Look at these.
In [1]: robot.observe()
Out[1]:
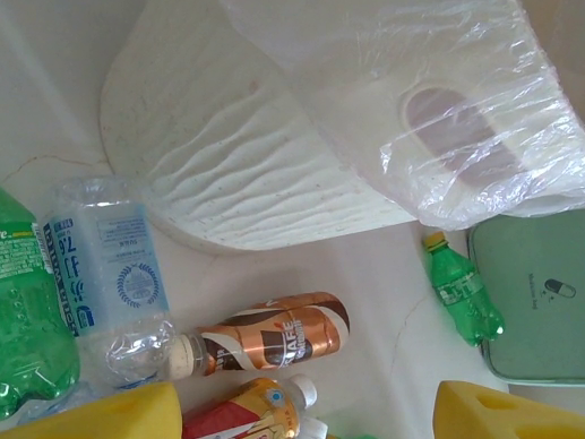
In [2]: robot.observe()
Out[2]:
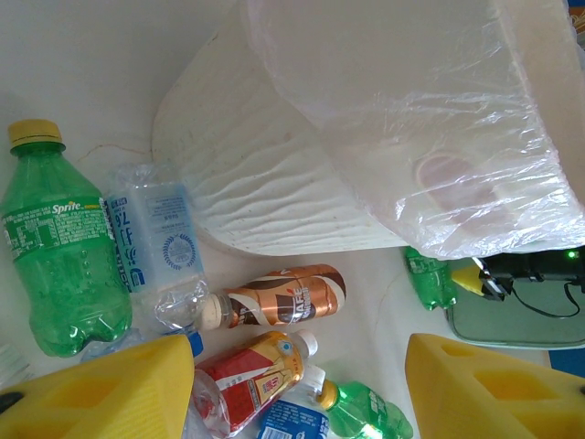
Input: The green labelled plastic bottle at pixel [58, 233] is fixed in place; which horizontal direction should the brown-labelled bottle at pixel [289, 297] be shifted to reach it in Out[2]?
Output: left
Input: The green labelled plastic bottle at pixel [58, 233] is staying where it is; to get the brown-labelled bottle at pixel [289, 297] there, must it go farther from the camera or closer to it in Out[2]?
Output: closer
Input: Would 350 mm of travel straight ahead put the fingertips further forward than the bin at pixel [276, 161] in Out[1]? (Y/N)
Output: Y
